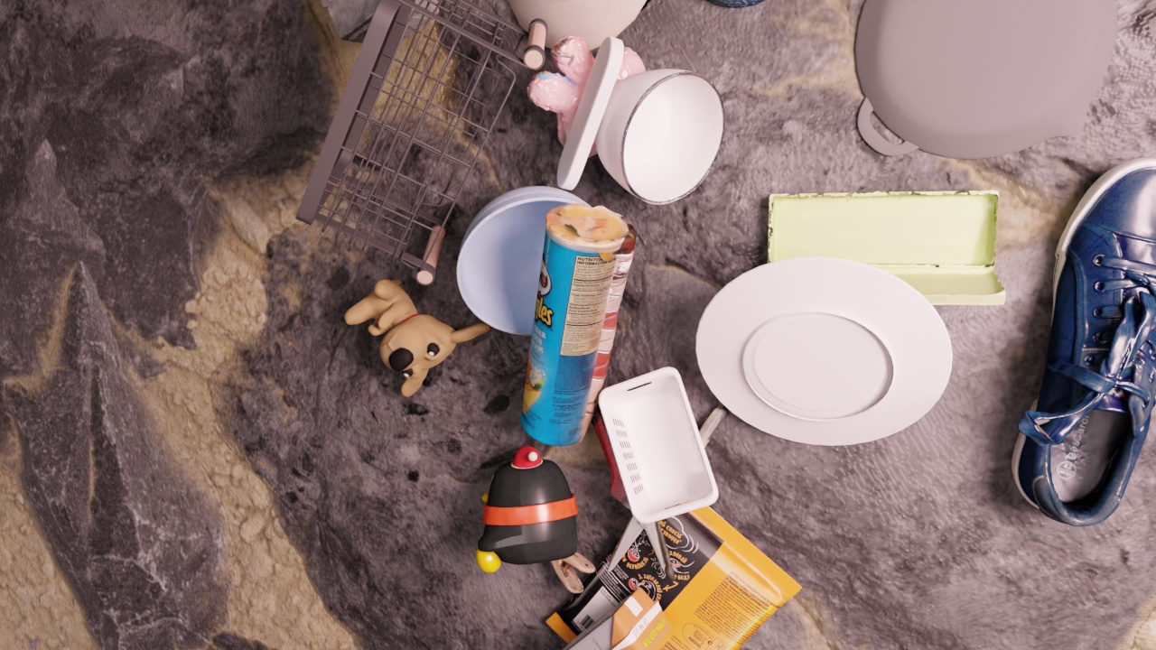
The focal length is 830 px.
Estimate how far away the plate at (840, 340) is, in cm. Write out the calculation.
Opposite edges: (696, 351), (953, 351)
Actual size ≈ 21.7 cm
Apparent size = 953 − 696 = 257 px
Depth = focal length × actual size / apparent size = 830 × 21.7 / 257 = 70.1 cm
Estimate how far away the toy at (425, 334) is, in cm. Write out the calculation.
Opposite edges: (401, 395), (486, 324)
Actual size ≈ 11.3 cm
Apparent size = √((486 − 401)² + (395 − 324)²) = 111 px
Depth = focal length × actual size / apparent size = 830 × 11.3 / 111 = 84.5 cm
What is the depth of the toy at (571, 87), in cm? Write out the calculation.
Opposite edges: (557, 136), (642, 60)
Actual size ≈ 10.3 cm
Apparent size = √((642 − 557)² + (136 − 60)²) = 114 px
Depth = focal length × actual size / apparent size = 830 × 10.3 / 114 = 75.0 cm
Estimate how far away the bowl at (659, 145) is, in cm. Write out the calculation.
Opposite edges: (659, 69), (659, 204)
Actual size ≈ 11.9 cm
Apparent size = 204 − 69 = 135 px
Depth = focal length × actual size / apparent size = 830 × 11.9 / 135 = 73.2 cm
